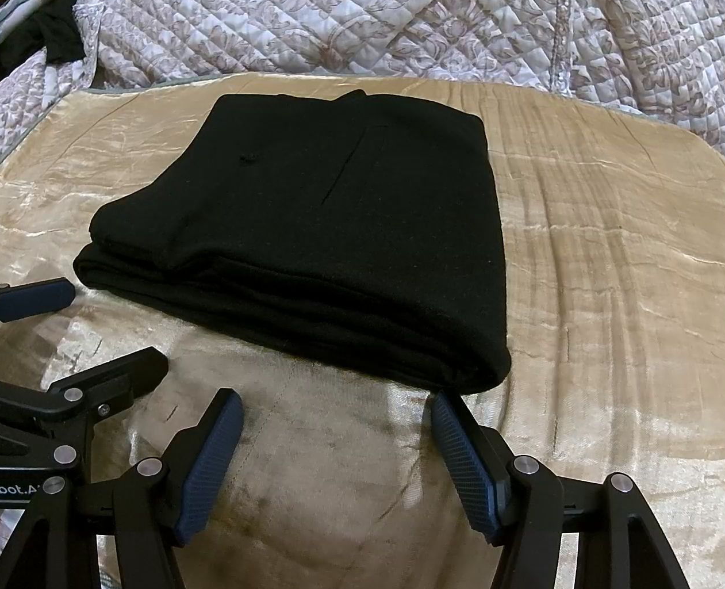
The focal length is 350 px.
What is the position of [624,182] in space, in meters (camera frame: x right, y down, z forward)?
(0.191, -0.082, 0.195)

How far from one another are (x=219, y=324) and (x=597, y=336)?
15.5 cm

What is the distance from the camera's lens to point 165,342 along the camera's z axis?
0.13m

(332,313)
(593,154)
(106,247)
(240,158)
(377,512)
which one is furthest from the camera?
(593,154)

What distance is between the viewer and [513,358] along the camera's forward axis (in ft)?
0.41

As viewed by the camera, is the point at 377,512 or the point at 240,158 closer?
the point at 377,512

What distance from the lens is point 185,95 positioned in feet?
1.21

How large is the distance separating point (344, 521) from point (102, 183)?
0.32 m

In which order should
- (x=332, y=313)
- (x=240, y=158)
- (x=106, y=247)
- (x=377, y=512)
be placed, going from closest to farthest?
(x=377, y=512), (x=332, y=313), (x=106, y=247), (x=240, y=158)

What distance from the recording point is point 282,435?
10.9 cm

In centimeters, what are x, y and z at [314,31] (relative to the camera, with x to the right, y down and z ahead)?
(-5.4, -34.0, 36.2)

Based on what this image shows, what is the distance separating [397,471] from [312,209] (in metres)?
0.10

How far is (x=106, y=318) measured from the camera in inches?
5.52

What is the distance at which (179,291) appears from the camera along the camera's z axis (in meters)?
0.13

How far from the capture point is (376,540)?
86 mm

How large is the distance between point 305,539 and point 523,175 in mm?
228

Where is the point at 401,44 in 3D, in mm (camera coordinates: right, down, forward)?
(55, -315, 365)

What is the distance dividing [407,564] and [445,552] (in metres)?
0.01

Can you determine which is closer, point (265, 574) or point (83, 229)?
point (265, 574)

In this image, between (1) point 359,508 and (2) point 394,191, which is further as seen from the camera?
(2) point 394,191

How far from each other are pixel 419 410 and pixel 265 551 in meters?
0.07

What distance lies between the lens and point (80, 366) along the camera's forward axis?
0.12m

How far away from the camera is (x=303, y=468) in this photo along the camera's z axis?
102mm
